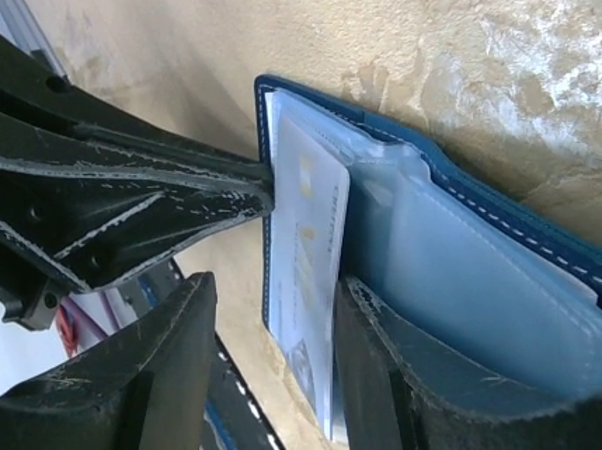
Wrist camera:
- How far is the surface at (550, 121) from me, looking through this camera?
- 10.5cm
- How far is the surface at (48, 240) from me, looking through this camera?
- 18.9cm
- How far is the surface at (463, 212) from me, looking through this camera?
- 11.0cm
